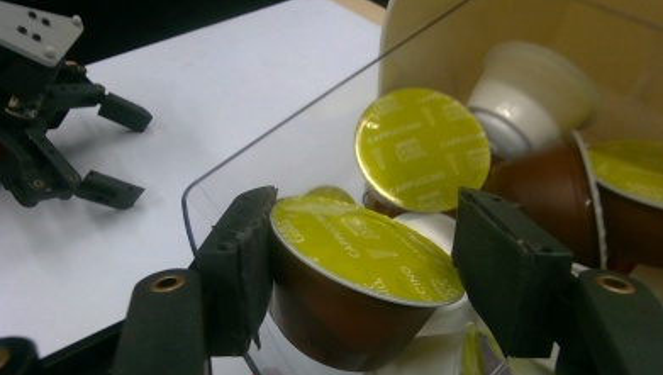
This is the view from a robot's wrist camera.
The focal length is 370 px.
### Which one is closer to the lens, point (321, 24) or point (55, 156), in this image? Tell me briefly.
Point (55, 156) is closer.

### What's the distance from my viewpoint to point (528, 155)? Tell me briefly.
I'd say 128mm.

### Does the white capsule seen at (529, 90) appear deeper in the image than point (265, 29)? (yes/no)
no

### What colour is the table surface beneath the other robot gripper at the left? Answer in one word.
White

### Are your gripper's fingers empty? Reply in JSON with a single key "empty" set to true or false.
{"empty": false}

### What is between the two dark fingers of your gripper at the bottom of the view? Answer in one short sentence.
A coffee capsule with a cappuccino label is between the fingers.

